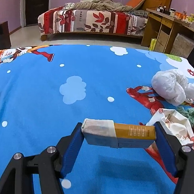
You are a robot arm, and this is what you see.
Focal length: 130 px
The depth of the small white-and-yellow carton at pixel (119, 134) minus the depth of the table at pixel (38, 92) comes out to -13cm.
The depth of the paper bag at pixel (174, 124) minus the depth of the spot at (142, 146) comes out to 5cm.
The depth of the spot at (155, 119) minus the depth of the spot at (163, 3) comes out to -135cm.
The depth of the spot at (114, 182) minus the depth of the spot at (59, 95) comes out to -10cm.
